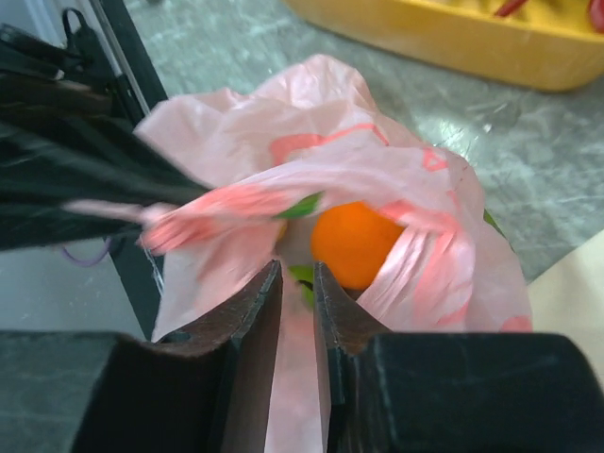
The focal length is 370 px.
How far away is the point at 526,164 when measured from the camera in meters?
0.288

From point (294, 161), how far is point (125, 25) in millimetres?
428

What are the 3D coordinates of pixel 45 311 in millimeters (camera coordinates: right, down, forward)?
(-346, 115, 483)

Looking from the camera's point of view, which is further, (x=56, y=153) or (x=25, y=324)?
(x=25, y=324)

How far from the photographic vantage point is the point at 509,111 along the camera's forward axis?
292mm

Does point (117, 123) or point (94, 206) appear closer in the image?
point (94, 206)

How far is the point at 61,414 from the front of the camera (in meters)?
0.030

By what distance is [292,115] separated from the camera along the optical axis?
221 millimetres

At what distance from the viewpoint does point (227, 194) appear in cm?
12.5

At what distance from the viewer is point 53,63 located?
0.353 m

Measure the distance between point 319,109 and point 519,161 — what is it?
170mm

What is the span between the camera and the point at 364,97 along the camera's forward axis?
0.249 m

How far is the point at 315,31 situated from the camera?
0.349 meters

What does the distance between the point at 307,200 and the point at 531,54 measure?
18.6 centimetres

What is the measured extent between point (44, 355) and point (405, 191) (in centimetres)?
11.3

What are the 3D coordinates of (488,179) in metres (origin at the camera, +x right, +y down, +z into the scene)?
(0.145, -0.036, 0.297)

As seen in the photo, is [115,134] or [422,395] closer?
[422,395]

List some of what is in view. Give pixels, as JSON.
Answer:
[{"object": "orange", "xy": [354, 243]}]
